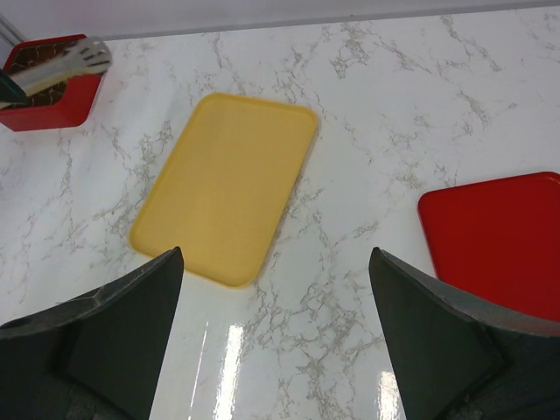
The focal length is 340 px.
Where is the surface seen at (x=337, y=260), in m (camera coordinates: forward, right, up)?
(0.455, 0.078, -0.066)

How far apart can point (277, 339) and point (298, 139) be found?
298mm

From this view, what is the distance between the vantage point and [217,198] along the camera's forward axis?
52.6 centimetres

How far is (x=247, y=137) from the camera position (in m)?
0.561

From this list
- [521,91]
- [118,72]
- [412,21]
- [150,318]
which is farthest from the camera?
[118,72]

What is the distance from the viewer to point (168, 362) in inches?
17.55

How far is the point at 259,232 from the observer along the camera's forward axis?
49.0 cm

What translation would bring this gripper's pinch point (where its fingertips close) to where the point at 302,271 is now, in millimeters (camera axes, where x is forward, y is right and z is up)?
(309, 34, -61)

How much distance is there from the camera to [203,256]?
0.492 meters

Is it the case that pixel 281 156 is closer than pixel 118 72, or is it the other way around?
pixel 281 156

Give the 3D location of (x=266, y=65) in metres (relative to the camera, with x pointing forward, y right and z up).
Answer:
(0.623, -0.022, 0.267)

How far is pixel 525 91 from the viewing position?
499 millimetres

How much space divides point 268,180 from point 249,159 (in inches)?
2.02

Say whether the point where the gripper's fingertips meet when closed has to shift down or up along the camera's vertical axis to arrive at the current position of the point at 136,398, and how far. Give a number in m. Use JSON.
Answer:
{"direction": "down", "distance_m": 0.035}

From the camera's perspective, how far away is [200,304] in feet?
1.537

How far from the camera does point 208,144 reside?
22.46 inches

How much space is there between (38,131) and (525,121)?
857mm

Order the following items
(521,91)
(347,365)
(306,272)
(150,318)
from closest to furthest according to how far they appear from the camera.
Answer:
(150,318)
(347,365)
(306,272)
(521,91)

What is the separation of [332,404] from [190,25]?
0.732m

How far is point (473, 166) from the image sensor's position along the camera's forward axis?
46.8 cm

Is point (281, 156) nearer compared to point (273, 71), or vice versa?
point (281, 156)

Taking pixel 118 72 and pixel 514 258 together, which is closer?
pixel 514 258

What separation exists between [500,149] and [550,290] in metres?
0.196

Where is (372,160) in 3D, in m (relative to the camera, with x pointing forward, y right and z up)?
(0.502, 0.138, 0.074)

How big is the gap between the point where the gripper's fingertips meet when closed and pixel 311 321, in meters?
0.308

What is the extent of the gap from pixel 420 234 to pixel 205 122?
391 millimetres

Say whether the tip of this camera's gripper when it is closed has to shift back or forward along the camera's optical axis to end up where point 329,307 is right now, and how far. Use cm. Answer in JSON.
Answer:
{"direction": "forward", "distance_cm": 28.3}
